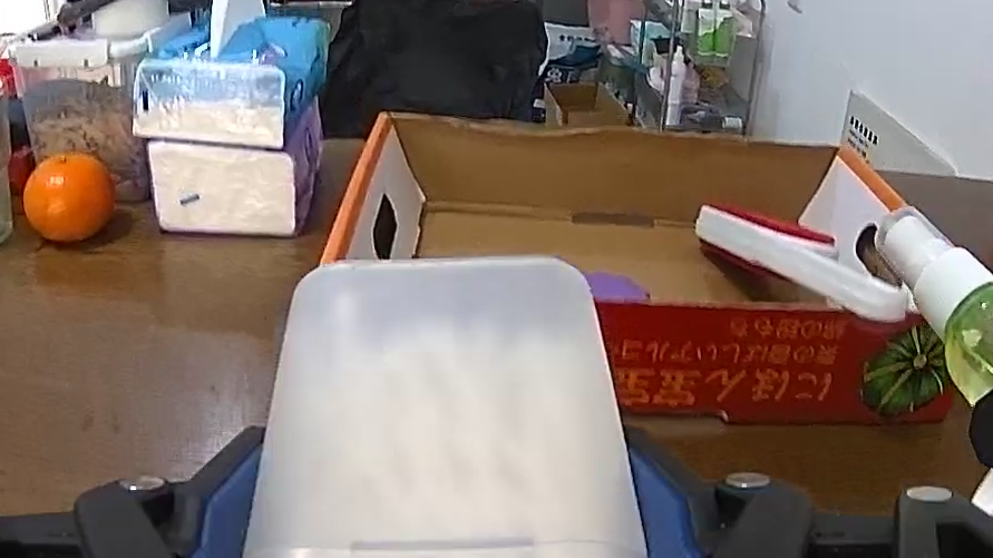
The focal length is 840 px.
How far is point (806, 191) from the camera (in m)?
0.564
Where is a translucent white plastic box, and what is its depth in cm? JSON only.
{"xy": [443, 422], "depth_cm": 11.1}
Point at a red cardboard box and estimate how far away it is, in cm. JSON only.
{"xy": [732, 378], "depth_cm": 36.9}
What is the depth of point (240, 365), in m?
0.418
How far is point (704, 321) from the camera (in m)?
0.353
